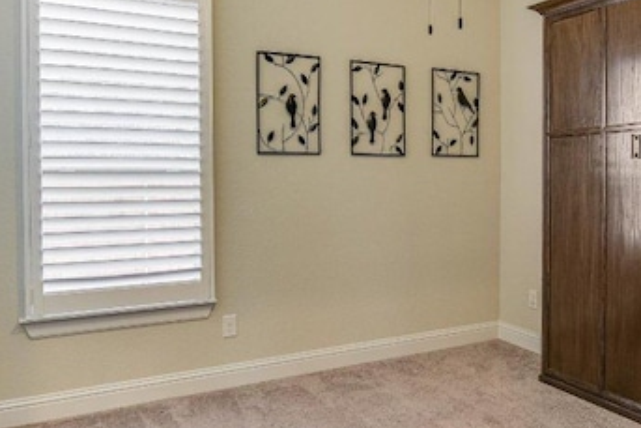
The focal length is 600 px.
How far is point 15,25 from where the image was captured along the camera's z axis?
312 cm

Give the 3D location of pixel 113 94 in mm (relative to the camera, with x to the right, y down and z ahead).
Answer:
(-1084, -645, 3266)

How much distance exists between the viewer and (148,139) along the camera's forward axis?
11.0 feet

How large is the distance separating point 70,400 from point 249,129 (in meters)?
1.73

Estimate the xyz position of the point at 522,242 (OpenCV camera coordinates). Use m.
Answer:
(1.47, 0.20, 4.22)

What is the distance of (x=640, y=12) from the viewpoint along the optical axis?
110 inches

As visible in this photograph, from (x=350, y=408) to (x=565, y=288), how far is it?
139 cm

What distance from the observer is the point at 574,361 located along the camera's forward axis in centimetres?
330

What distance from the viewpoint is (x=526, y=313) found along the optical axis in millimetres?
4213

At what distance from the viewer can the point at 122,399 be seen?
136 inches

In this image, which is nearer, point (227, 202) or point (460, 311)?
point (227, 202)

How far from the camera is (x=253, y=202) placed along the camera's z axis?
369 centimetres

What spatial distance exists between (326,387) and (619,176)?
205 centimetres

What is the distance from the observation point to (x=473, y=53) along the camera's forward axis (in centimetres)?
426

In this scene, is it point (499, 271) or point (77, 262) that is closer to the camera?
point (77, 262)

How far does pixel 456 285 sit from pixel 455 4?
80.8 inches

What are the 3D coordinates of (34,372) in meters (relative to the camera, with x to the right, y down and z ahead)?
(-1.43, 0.79, 3.29)

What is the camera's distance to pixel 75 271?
3264mm

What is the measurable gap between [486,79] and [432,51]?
20.3 inches

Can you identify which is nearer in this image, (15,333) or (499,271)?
(15,333)

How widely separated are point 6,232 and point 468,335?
300 centimetres
